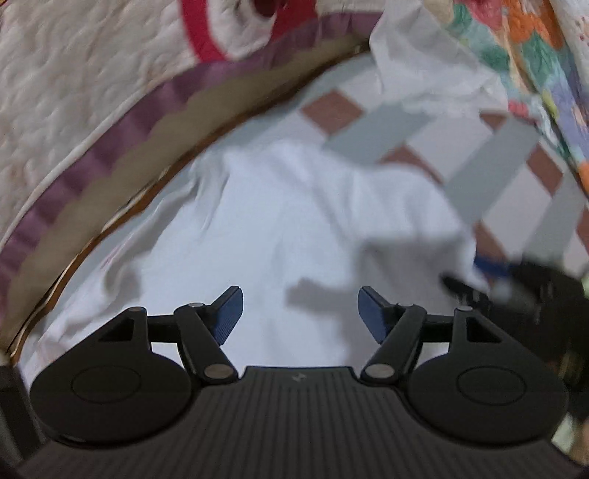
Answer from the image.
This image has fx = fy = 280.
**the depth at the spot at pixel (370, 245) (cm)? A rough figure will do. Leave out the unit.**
30

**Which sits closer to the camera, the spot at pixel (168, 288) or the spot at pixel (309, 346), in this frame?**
spot at pixel (309, 346)

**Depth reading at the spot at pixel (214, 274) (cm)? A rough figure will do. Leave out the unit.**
31

